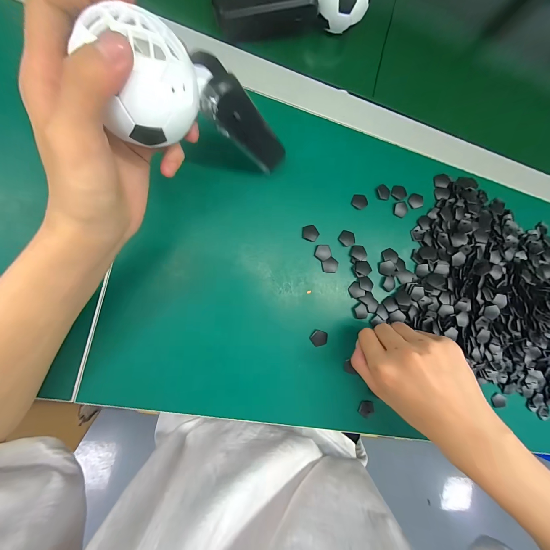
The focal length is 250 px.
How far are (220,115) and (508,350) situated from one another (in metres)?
0.42

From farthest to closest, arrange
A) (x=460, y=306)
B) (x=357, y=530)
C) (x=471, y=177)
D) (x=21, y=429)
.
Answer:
1. (x=21, y=429)
2. (x=471, y=177)
3. (x=460, y=306)
4. (x=357, y=530)

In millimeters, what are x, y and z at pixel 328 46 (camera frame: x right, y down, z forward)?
(69, -293, 316)

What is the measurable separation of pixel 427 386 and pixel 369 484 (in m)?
0.20

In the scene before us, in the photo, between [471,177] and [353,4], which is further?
[471,177]

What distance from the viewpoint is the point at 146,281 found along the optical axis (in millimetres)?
249

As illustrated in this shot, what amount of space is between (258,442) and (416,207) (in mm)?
341

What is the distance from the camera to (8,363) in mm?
167

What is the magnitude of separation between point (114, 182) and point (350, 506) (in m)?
0.37

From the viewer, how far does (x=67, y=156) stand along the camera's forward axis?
4.76 inches

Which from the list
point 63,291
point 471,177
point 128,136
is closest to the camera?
point 128,136

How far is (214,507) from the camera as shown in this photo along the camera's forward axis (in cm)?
19.2

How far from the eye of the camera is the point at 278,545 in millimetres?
203

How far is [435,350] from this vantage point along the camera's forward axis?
0.21 metres

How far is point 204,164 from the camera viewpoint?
10.34 inches

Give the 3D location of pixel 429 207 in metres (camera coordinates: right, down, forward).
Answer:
(0.195, -0.086, 0.312)

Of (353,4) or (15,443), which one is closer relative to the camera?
(15,443)

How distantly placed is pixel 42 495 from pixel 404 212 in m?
0.44

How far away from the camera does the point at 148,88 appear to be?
0.12m

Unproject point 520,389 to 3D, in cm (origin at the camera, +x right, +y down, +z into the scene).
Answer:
(32.7, 15.3, 32.8)

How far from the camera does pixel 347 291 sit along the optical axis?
287mm

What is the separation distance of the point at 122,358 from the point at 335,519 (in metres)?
0.27

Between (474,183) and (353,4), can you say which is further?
(474,183)
